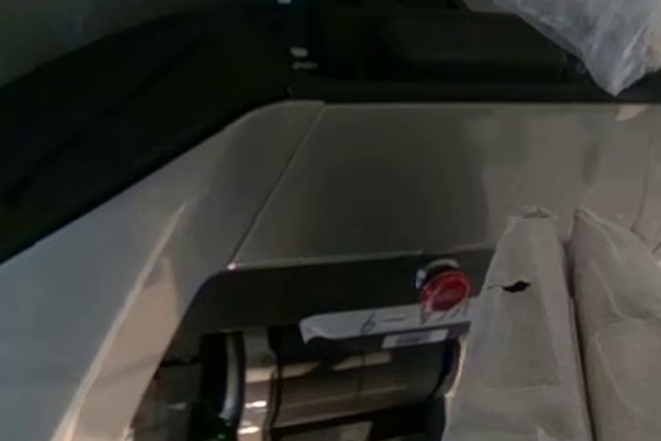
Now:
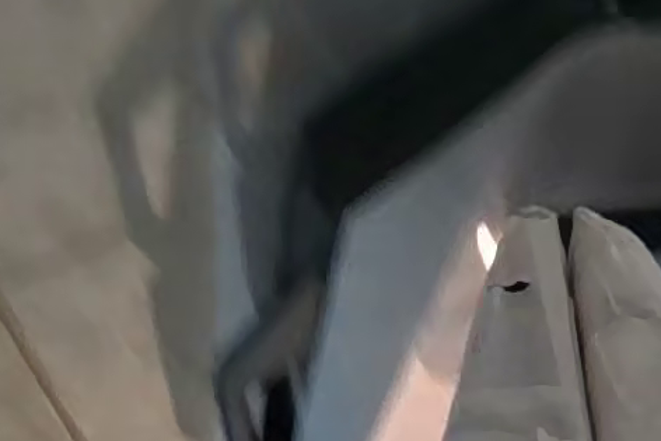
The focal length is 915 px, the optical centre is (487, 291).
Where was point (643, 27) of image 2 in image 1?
[331, 94]
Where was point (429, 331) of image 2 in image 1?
[90, 388]
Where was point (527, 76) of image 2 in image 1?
[201, 135]
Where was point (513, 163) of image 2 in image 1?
[184, 222]
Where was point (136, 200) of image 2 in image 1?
out of view
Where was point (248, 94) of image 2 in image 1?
out of view
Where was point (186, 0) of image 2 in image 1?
out of view
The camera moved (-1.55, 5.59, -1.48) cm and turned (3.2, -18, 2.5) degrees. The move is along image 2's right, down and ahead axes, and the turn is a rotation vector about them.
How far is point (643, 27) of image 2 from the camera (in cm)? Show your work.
In image 1: (331, 94)
Lens distortion: small
Corrected for the turn = (331, 94) rotated by (-3.2, 18, -2.5) degrees = (614, 149)
Shift in y = 149 - 27 = 122 px
Pixels from centre = 149 - 291 = -142 px
Depth = (focal length * move down - pixels from centre * move ahead) / shift = (915 * 5.59 - (-142) * (-1.48)) / 122 = (5114.85 - 210.16) / 122 = 4904.69 / 122 = 40.2 cm
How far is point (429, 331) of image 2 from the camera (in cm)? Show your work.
In image 1: (90, 388)
Lens distortion: small
Corrected for the turn = (90, 388) rotated by (-3.2, 18, -2.5) degrees = (403, 441)
Shift in y = 441 - 331 = 110 px
Pixels from centre = 441 - 291 = 150 px
Depth = (focal length * move down - pixels from centre * move ahead) / shift = (915 * 5.59 - 150 * (-1.48)) / 110 = (5114.85 - (-222)) / 110 = 5336.85 / 110 = 48.5 cm
